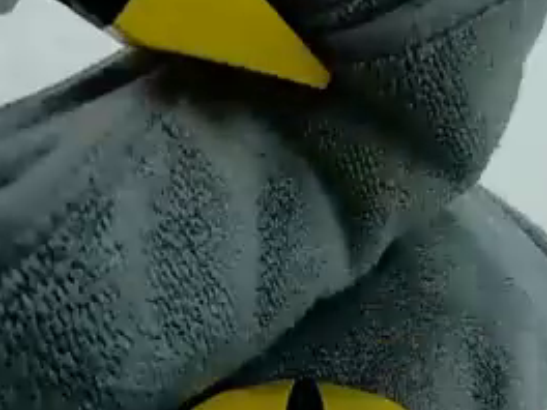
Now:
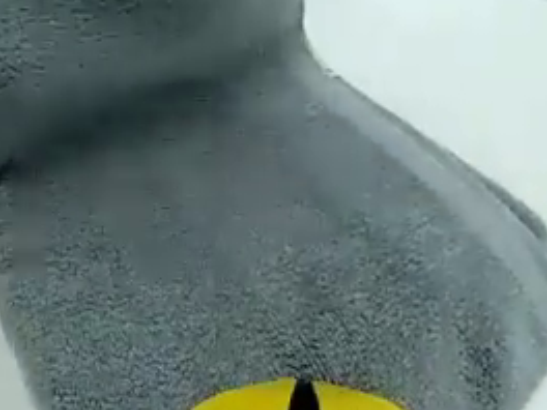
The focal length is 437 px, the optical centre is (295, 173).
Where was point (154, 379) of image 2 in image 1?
out of view
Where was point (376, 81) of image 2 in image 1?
hidden
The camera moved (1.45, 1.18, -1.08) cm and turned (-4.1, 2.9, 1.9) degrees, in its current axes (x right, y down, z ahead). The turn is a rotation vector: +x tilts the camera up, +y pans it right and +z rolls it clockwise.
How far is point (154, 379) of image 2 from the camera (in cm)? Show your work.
Match in image 1: out of view, so can't triangulate
Depth ~ 11.2 cm
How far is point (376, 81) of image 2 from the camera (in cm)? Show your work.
Match in image 1: hidden, so can't triangulate
Depth ~ 24.2 cm
